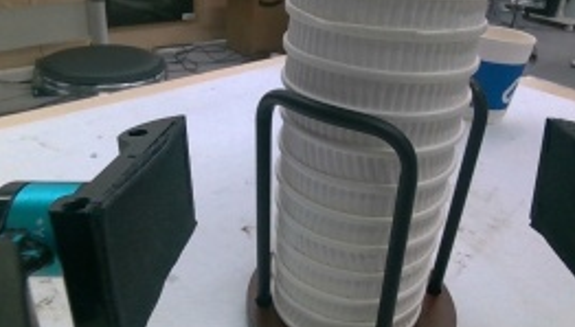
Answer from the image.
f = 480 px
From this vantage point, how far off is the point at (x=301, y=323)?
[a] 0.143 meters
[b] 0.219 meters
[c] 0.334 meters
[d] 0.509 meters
[b]
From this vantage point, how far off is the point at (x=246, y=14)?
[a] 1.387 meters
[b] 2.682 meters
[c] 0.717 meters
[b]
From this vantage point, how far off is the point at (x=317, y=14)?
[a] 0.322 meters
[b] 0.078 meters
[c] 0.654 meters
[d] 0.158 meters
[d]
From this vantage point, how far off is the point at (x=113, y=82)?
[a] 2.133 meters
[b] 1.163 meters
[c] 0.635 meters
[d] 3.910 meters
[b]
